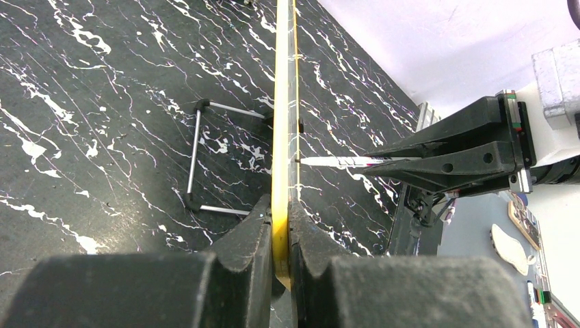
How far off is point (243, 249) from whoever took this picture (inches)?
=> 3.2 inches.
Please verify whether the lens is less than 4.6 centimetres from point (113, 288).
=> Yes.
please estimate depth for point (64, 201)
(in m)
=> 0.280 metres.
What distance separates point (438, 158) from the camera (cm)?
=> 24.9 centimetres.
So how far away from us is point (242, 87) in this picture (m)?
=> 0.468 metres.
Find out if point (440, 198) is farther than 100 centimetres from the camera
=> No.
